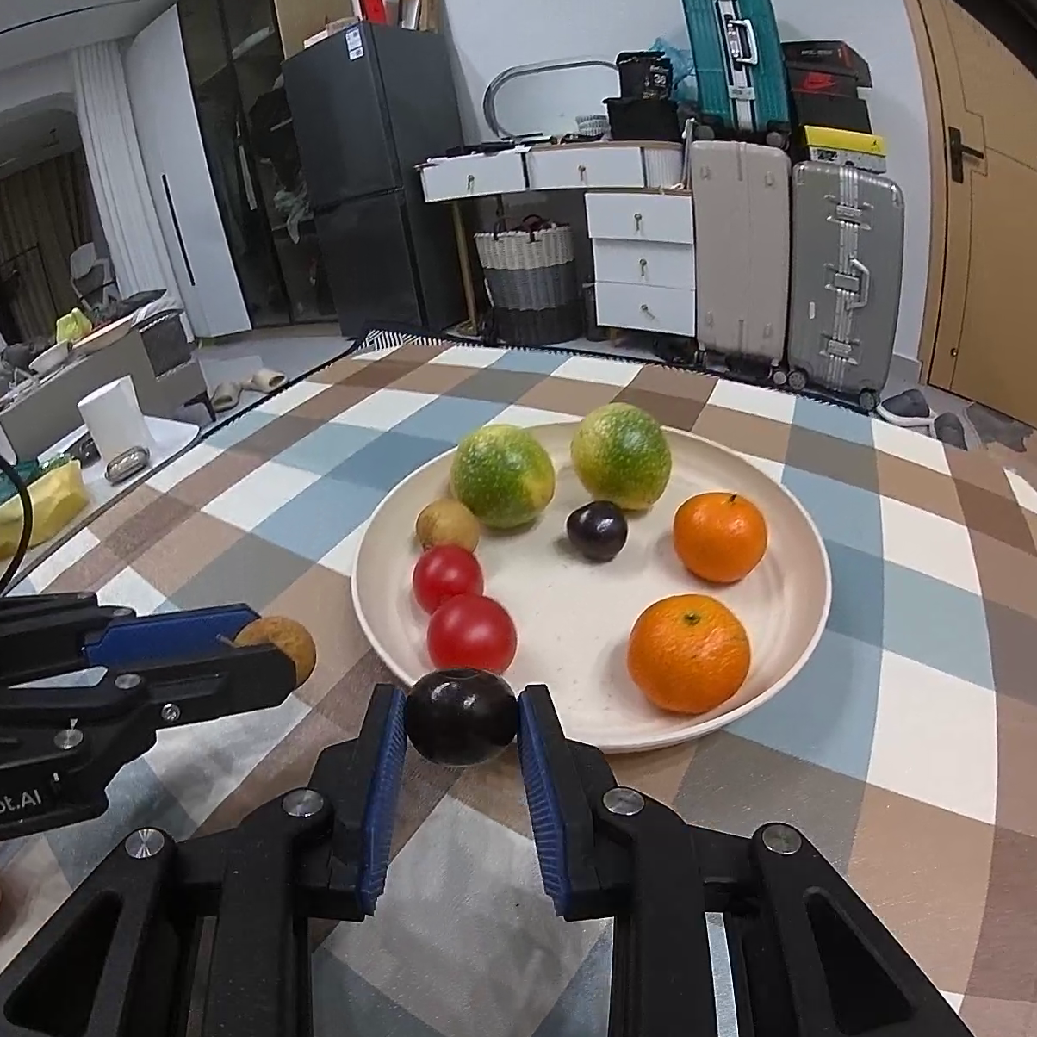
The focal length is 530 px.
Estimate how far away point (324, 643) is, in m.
0.22
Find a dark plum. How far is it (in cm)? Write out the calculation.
Position in the image: (459, 719)
Edges: (461, 667), (461, 766)
Size in pixels = 766 − 667 = 99 px
True size ≈ 2.3 cm
Distance from the camera = focal length × true size ÷ size in pixels = 530 × 2.3 ÷ 99 = 12.3 cm
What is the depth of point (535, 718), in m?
0.11
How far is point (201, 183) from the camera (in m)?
2.22
